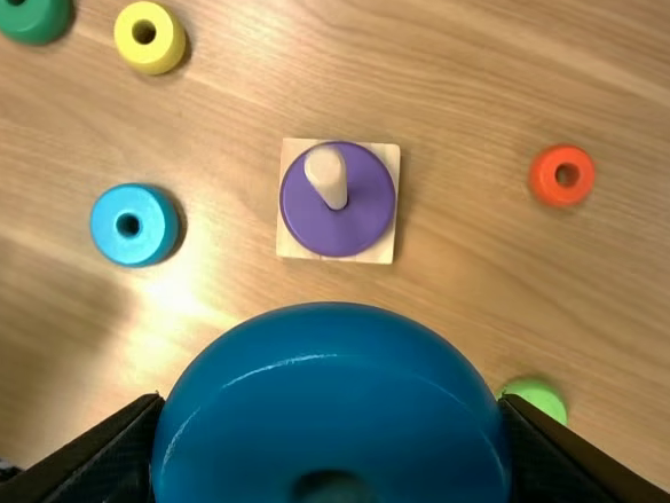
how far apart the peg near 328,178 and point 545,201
Close to 209 mm.
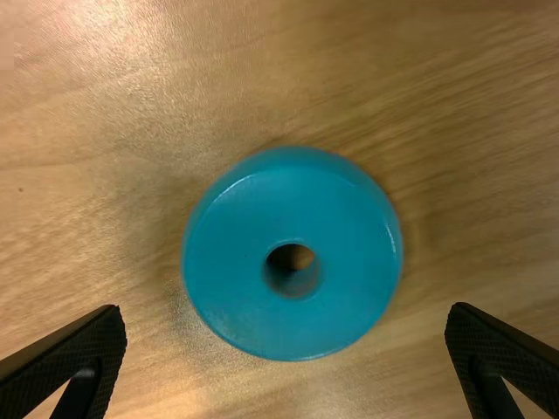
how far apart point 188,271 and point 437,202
Close to 77 mm.
